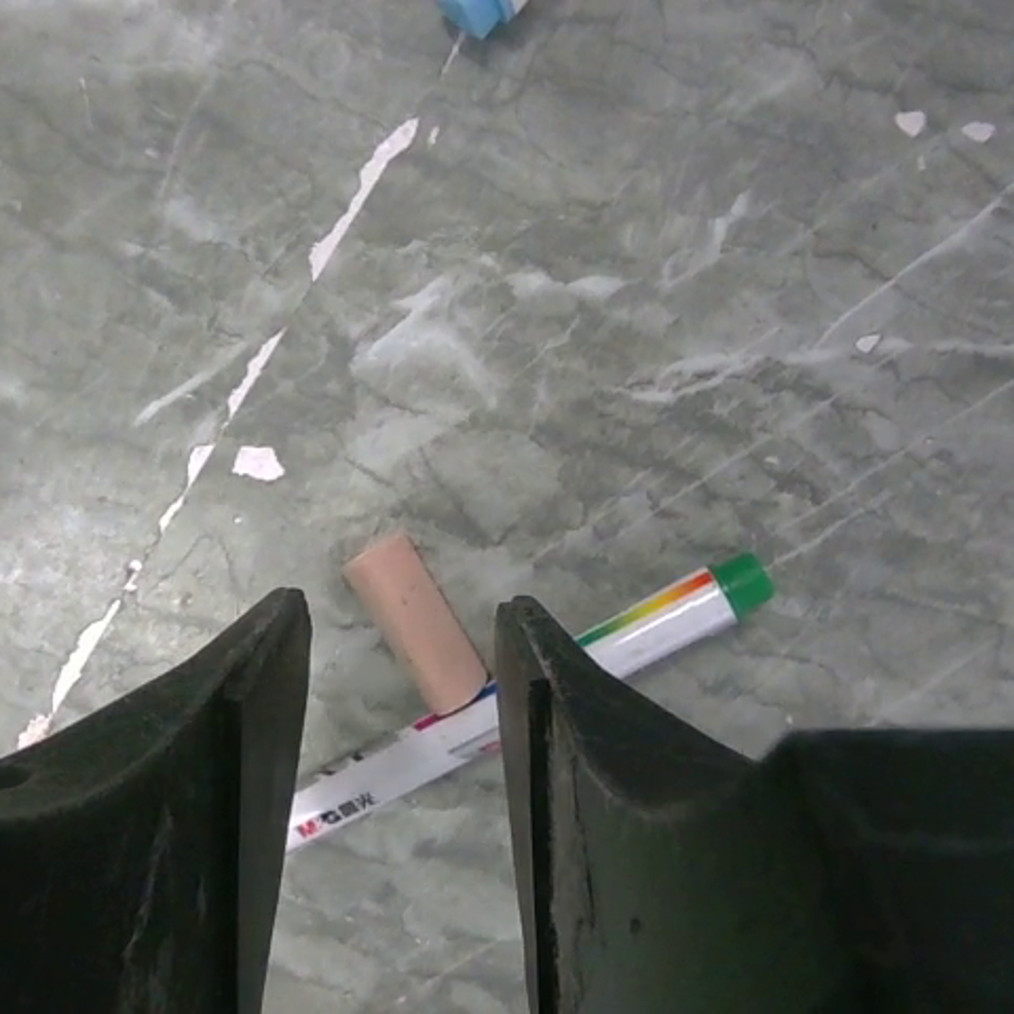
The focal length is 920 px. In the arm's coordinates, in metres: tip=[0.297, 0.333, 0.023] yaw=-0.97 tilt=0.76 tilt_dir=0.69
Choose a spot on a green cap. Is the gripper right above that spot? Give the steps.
Green cap: at (740, 575)
Spot straight below the gripper: (408, 605)
Gap right in the picture ≈ 0.055 m
Gap up in the picture ≈ 0.006 m
Picture right, in the arm's axes = (cos(yaw), sin(yaw)) = (cos(-0.97), sin(-0.97)) = (0.565, -0.825)
Picture up, in the arm's axes = (-sin(yaw), cos(yaw)) = (0.825, 0.565)
Move = gap right × picture right + gap up × picture up = 0.055 × (0.565, -0.825) + 0.006 × (0.825, 0.565) = (0.036, -0.042) m
Goal = tip + move = (0.297, 0.333) + (0.036, -0.042) = (0.333, 0.291) m
Length of the move = √(0.036² + (-0.042)²) = 0.055 m
Lined up (within 0.02 m)? 0.055 ≥ 0.02, so no
